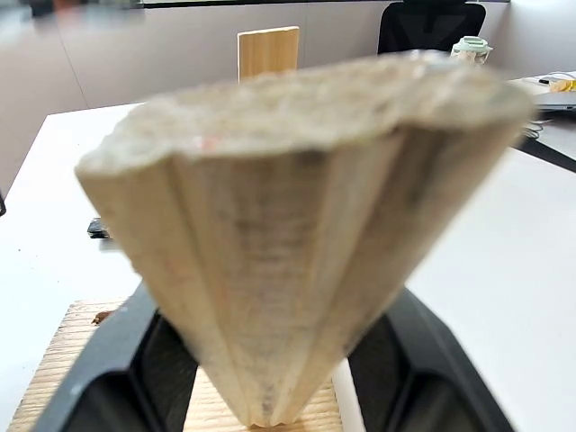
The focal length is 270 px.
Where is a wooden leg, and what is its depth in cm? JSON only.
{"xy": [288, 234], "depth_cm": 4.5}
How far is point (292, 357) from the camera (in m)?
0.068
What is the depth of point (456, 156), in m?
0.038
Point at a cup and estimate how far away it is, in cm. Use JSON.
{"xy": [474, 47], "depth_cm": 68.1}
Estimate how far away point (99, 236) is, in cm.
35.9
